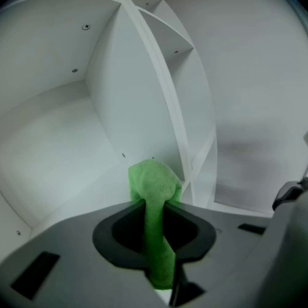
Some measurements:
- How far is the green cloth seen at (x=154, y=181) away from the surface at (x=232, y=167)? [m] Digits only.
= 0.826
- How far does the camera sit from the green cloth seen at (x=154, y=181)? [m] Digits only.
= 0.114
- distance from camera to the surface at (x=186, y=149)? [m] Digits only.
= 0.139
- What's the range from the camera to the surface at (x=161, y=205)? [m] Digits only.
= 0.097
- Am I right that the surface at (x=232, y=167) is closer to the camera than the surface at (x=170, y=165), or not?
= no
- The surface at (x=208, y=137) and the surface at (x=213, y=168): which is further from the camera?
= surface at (x=213, y=168)
